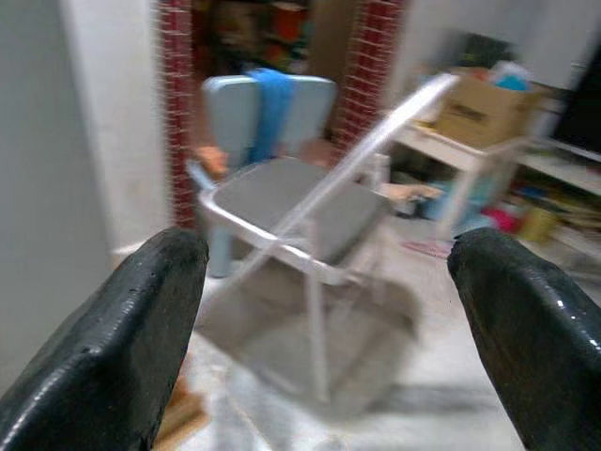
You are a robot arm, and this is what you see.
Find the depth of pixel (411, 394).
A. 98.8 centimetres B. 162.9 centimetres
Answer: A.
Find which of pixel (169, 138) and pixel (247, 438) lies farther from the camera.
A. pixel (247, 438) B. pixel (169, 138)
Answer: B.
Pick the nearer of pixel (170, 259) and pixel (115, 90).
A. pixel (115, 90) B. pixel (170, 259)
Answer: B.
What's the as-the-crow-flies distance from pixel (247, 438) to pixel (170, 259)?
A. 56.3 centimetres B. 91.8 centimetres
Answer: B.
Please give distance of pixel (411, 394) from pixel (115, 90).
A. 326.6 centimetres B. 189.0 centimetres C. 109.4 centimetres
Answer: C.
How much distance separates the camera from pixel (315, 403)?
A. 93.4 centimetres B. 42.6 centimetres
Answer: A.
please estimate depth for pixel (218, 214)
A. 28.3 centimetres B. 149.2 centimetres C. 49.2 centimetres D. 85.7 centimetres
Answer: D.
